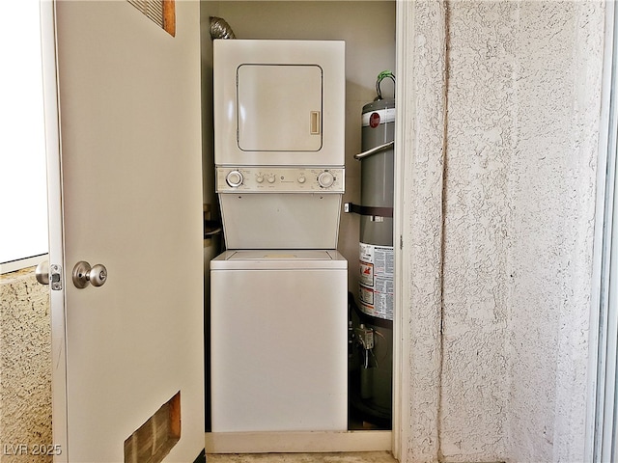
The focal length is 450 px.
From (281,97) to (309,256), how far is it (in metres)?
0.77

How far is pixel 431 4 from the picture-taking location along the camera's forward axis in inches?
69.3

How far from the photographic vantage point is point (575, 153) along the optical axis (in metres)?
1.42

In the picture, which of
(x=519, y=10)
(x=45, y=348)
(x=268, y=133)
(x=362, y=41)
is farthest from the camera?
(x=362, y=41)

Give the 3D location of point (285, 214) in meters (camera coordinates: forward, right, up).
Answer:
(2.34, -0.12, 0.09)

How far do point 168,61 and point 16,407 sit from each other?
111 centimetres

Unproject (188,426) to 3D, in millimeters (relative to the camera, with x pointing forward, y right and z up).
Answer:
(1681, -450, -732)

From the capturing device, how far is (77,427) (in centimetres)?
102

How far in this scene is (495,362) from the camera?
1.85 m

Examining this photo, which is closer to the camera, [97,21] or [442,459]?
[97,21]

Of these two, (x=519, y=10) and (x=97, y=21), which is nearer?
(x=97, y=21)

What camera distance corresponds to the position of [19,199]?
1252 mm

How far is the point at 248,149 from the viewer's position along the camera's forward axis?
85.1 inches

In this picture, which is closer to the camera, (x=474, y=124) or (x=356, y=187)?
(x=474, y=124)

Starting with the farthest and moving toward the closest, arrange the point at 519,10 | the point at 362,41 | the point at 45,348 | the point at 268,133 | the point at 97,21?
the point at 362,41, the point at 268,133, the point at 519,10, the point at 45,348, the point at 97,21

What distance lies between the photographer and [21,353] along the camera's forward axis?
1.18 metres

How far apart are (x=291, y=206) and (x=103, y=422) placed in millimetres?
1413

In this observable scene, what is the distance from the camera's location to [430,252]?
1818mm

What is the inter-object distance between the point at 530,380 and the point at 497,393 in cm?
21

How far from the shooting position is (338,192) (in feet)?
7.22

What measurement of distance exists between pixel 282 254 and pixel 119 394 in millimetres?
1138

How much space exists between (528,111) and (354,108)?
42.0 inches

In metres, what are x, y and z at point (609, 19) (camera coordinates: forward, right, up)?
(1.28, 0.86, 0.60)
